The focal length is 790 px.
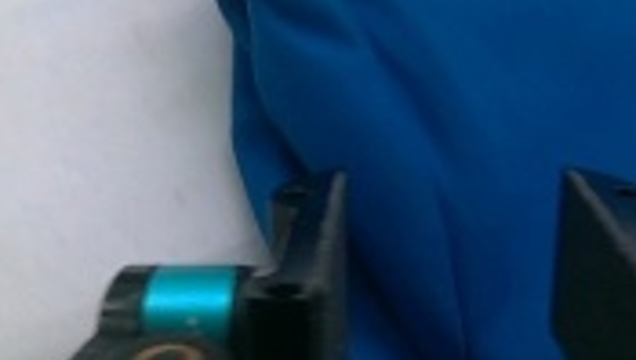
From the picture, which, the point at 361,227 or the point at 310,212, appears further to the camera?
the point at 361,227

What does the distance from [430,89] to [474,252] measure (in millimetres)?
30

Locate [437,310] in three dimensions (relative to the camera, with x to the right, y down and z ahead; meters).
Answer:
(0.018, 0.019, 0.114)

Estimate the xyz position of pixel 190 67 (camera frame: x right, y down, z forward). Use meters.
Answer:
(-0.023, -0.021, 0.152)

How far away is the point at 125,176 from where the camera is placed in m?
0.138

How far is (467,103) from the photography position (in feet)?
0.451

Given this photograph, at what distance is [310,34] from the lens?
13.1 centimetres

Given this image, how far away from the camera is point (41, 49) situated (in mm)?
151

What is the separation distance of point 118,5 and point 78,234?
0.165 ft

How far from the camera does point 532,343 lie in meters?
0.115

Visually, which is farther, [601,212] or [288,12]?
[288,12]

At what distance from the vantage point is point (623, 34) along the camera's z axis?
0.164 meters

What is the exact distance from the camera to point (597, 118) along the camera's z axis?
0.152m

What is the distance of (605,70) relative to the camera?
6.26 inches

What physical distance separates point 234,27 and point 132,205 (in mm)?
40

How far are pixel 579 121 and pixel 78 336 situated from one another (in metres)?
0.098

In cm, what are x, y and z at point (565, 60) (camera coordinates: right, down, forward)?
(5.0, -2.4, 15.8)

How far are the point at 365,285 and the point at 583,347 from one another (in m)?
0.038

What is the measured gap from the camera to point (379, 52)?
135 mm

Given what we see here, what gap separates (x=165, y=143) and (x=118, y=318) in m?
0.065
